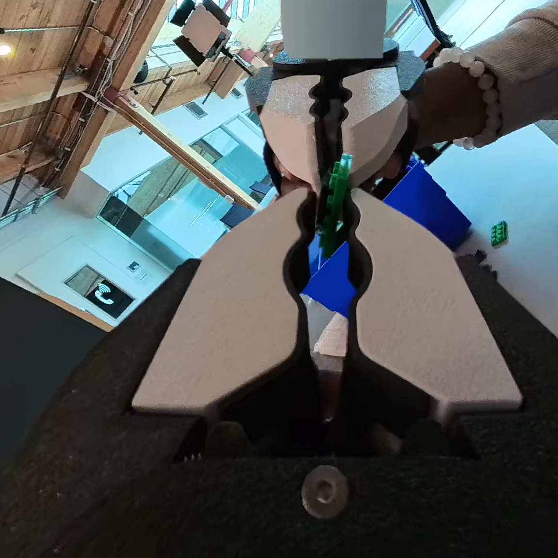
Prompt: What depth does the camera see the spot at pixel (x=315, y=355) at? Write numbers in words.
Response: sixty-one centimetres

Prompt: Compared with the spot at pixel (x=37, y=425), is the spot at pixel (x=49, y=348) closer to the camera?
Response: no

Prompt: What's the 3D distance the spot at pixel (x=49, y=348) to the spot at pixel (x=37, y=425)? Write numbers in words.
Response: forty-nine centimetres

